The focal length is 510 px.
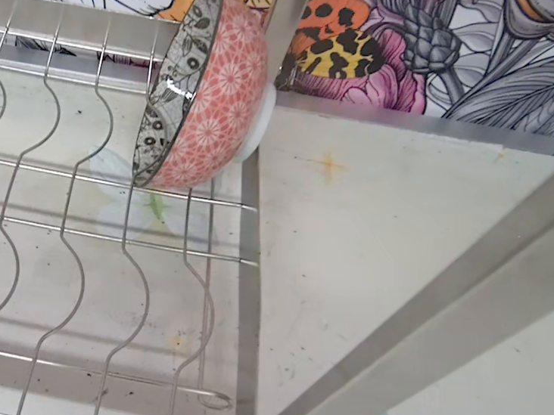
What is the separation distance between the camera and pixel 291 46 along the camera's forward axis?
48.4 centimetres

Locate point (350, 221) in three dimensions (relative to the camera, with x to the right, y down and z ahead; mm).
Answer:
(48, 12, 422)

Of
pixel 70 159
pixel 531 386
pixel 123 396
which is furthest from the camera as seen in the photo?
pixel 531 386

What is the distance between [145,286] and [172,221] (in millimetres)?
56

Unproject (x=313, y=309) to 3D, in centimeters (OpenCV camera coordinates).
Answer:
(2.1, 6.5, 36.5)

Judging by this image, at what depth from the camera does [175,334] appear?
1.038 ft

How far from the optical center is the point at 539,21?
497 mm

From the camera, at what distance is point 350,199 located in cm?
43.5

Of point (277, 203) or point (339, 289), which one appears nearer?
point (339, 289)

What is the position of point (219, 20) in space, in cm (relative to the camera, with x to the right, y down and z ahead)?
(-3.1, -8.7, 27.4)

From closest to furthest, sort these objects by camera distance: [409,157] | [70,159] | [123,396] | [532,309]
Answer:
[532,309], [123,396], [70,159], [409,157]

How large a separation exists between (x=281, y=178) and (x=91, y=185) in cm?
14.8

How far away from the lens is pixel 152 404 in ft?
0.938

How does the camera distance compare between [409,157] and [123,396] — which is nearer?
[123,396]

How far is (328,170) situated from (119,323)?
21.3 centimetres

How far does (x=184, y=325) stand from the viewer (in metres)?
0.322

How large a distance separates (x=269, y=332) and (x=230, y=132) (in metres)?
0.126

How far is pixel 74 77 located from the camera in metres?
0.408

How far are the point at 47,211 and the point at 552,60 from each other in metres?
0.420

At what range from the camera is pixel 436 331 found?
0.143 metres

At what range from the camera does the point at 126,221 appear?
1.142 ft

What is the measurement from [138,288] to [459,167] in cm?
29.0
